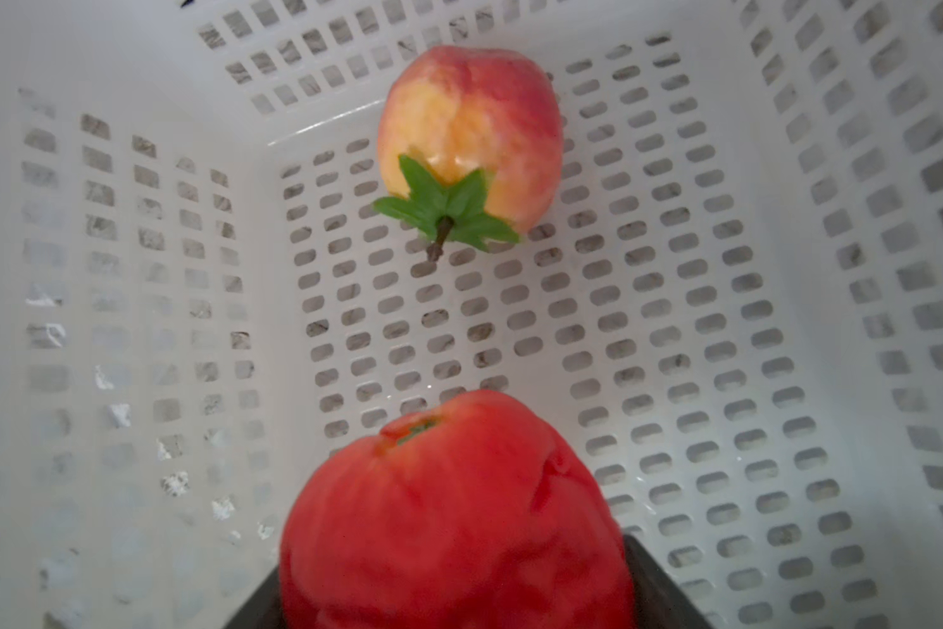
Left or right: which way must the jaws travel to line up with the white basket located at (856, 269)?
That's right.

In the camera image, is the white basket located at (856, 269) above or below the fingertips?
In the camera image, the white basket located at (856, 269) is above the fingertips.

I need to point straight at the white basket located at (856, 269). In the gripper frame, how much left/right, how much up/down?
The alignment correction needed for the white basket located at (856, 269) in the end effector's frame is 12.0 cm to the right and 4.1 cm up.

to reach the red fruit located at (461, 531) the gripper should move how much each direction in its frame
Move the gripper 0.0 cm to the left, 3.3 cm up and 1.9 cm back.

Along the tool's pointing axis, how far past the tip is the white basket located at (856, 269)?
Approx. 5.8 cm.

